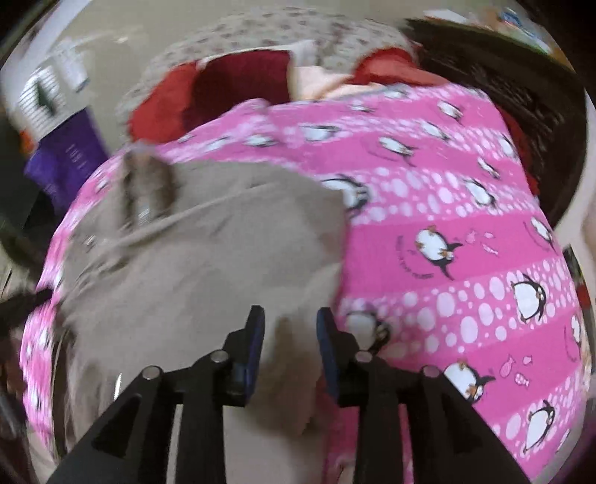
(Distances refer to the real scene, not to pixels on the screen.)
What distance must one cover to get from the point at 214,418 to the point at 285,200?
154 millimetres

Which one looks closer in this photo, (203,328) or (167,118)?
(203,328)

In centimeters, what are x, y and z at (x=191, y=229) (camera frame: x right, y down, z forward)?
(-8.9, -2.3, 19.6)

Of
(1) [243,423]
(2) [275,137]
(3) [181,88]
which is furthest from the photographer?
(3) [181,88]

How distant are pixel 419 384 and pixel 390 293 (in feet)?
0.466

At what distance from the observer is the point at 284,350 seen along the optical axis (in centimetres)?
14.0

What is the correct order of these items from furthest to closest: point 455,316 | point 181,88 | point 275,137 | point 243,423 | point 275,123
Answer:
point 181,88 → point 275,123 → point 275,137 → point 455,316 → point 243,423

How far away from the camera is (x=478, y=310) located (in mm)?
148

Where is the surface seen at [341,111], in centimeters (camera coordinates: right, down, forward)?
(8.9, -23.8, 31.9)

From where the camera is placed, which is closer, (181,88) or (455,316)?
(455,316)

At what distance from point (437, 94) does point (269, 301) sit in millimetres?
472

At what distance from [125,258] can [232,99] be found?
1.842ft

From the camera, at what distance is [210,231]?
0.195m

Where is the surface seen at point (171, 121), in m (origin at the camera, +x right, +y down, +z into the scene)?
(-0.412, -0.472, 0.634)

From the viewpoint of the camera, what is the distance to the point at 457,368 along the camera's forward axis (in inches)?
5.30

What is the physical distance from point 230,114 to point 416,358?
466 millimetres

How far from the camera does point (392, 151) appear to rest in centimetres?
23.6

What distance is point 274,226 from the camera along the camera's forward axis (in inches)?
6.90

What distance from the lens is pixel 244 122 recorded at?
314 millimetres

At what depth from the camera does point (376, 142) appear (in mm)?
248

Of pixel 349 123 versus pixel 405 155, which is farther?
pixel 349 123

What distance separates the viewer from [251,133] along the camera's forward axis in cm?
27.3

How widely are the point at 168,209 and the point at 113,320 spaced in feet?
0.445
